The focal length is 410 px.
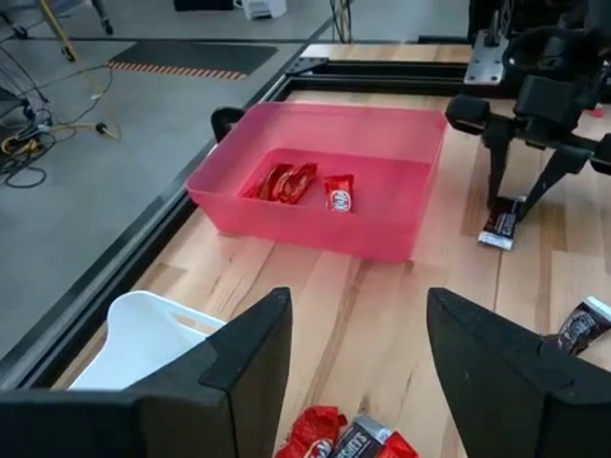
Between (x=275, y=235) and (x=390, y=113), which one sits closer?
(x=275, y=235)

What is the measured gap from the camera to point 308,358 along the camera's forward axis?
0.352 meters

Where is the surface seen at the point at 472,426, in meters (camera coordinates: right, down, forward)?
(0.033, 0.039, 0.079)

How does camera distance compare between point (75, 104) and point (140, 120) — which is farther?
point (75, 104)

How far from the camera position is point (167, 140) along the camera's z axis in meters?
2.399

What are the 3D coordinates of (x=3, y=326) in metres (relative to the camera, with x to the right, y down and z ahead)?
(-1.164, 0.376, 1.620)

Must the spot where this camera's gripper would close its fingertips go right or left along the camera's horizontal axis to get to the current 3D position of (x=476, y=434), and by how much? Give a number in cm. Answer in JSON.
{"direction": "right", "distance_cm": 1.8}

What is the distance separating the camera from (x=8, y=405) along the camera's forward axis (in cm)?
3.6

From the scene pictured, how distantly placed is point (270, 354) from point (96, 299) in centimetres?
40.4

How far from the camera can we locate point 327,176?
523 millimetres

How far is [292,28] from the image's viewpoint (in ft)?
10.890

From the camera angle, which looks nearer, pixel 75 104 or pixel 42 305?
pixel 42 305

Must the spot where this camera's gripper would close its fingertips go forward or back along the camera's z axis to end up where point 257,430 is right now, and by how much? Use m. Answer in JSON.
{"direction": "back", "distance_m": 0.036}

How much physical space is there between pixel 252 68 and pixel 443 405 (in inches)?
115.19

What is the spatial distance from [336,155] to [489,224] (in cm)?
22.0

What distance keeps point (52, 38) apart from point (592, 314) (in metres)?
5.060

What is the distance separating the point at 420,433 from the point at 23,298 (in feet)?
6.165

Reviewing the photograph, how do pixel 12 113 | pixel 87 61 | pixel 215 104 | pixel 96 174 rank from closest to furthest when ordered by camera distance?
pixel 96 174 < pixel 215 104 < pixel 12 113 < pixel 87 61

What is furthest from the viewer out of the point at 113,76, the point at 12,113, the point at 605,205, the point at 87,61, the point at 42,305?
the point at 87,61

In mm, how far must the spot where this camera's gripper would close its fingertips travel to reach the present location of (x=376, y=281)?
292

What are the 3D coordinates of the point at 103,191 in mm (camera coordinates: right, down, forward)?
(-1033, -192, 2154)

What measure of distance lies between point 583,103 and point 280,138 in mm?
358

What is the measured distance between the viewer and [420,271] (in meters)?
0.393

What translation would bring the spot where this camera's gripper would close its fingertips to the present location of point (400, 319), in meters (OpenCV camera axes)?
(0.069, 0.061, 0.253)

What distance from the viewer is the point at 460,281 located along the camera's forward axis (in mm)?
377

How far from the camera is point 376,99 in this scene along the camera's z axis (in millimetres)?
630

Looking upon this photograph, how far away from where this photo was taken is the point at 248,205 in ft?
1.374
